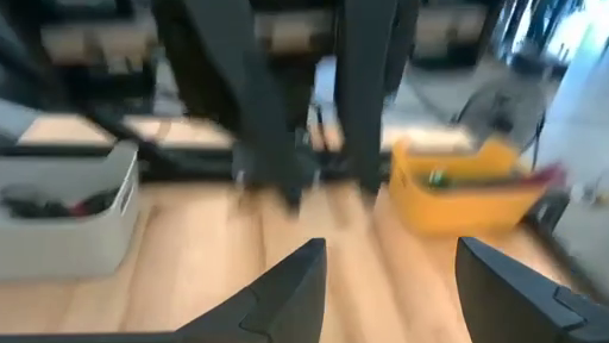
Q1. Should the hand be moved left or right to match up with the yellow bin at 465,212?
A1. Right, that's it.

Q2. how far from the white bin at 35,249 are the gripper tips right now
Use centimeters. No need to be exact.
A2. 39 centimeters, roughly.

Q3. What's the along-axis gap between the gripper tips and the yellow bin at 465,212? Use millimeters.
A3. It's 369 millimeters.

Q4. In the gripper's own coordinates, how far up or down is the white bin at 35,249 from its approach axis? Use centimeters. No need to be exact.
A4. It's 12 centimeters down in the gripper's frame.

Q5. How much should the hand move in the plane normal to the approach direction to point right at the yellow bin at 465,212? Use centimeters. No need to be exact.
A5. It's 13 centimeters right and 16 centimeters down.

